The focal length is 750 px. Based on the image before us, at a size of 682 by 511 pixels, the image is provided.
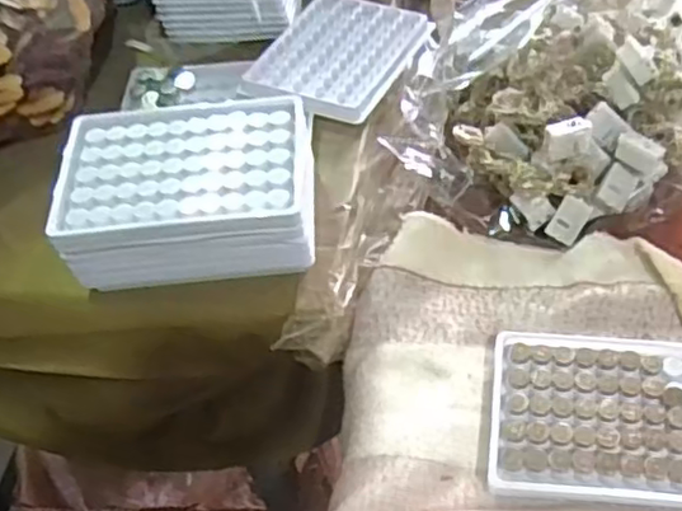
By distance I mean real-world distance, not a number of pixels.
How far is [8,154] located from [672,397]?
17.47 inches

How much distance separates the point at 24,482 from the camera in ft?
3.158

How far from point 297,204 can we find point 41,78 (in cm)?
21.1

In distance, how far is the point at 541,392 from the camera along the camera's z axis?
0.377 m

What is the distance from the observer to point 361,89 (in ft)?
1.713

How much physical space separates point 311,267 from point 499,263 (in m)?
0.119

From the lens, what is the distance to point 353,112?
0.507 m

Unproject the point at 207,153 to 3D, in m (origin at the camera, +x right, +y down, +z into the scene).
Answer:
(-0.071, -0.052, 0.441)

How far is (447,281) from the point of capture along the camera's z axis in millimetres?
456

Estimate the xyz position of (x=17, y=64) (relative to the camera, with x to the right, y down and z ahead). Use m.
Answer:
(-0.190, -0.108, 0.496)

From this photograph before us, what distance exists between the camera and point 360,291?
45.3cm

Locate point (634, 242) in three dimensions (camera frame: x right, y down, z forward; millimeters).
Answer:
(178, -7, 447)

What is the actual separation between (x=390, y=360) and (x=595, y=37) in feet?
0.830

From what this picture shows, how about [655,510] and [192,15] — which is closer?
[655,510]

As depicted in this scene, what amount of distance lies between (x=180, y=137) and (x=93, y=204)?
63 mm

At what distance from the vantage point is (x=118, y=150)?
44.9 cm

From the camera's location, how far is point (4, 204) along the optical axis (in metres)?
0.503

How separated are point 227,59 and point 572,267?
0.280 meters

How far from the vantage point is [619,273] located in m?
0.434
